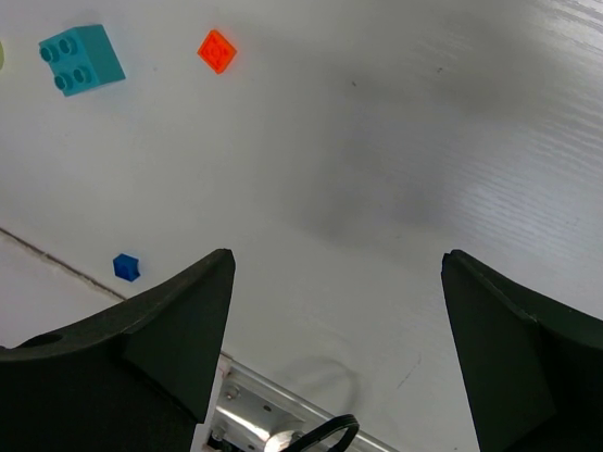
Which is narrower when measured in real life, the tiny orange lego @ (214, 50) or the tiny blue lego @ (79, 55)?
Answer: the tiny orange lego
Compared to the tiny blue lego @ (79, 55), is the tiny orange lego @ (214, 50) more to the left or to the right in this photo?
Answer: right
